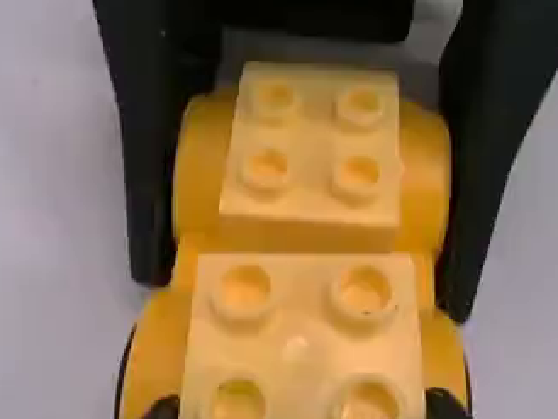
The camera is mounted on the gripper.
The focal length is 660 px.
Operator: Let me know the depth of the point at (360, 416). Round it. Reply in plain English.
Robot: Roughly 9 centimeters from the viewpoint.
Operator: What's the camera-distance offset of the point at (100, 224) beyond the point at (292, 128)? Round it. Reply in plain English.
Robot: 3 centimeters, approximately.
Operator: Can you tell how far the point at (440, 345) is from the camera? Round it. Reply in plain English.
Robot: 12 centimeters from the camera.
